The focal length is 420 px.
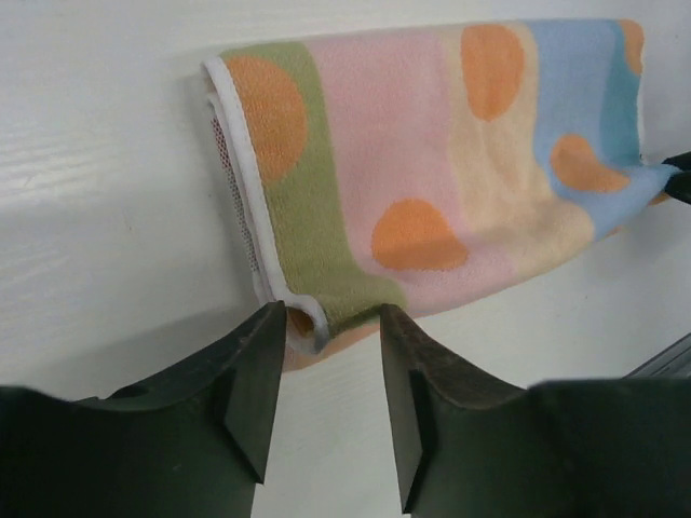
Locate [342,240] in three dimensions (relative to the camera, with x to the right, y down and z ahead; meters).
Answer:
(-0.002, -0.010, 0.171)

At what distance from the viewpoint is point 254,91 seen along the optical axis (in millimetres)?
142

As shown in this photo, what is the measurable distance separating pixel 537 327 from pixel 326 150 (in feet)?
0.59

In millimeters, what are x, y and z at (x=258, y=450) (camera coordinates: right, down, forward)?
(-22, 46, 104)

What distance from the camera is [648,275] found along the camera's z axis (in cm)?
31.7

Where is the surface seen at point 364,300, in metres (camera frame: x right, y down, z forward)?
(0.006, 0.013, 0.160)

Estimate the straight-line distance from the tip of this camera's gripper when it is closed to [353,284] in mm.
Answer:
18

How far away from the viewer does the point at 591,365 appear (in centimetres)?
29.4

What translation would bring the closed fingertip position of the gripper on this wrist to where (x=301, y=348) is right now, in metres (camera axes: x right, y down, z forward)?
(-0.012, 0.015, 0.011)

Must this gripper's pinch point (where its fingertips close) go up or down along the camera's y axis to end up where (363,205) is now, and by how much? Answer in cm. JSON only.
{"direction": "up", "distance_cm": 4.1}

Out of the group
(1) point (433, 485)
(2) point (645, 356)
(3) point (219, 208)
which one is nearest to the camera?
(1) point (433, 485)

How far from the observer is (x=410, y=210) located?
18.6cm

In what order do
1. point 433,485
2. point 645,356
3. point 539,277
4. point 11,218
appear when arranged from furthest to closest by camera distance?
point 645,356
point 539,277
point 11,218
point 433,485

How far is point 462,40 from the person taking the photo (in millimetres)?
184

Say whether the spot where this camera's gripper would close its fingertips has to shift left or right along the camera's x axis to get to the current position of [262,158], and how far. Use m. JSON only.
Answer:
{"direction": "left", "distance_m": 0.024}

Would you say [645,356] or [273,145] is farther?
[645,356]

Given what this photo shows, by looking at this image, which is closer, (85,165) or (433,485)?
(433,485)

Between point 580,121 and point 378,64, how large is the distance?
0.13 metres

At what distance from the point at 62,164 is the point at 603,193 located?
24.8 cm

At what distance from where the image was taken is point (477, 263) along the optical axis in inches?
7.40

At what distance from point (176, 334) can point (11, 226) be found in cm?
6.4

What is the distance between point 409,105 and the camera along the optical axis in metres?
0.18

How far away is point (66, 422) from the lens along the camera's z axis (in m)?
0.04

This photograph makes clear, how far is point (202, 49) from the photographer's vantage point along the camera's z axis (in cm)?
15.6

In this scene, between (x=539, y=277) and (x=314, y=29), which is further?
(x=539, y=277)

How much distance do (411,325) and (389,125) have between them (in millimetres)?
93

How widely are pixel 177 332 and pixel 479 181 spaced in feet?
0.49
